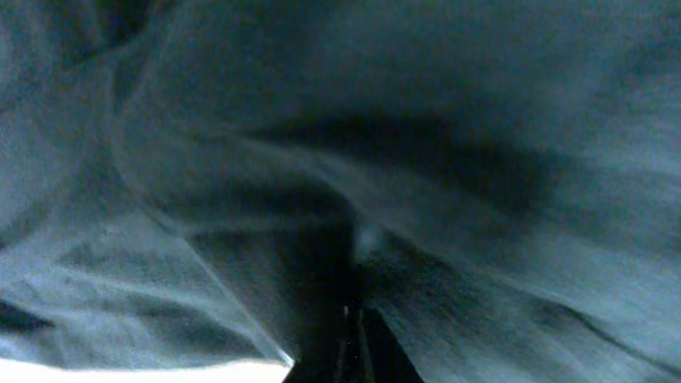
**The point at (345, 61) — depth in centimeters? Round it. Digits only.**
9

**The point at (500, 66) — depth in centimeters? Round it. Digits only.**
8

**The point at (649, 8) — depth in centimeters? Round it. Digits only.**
7

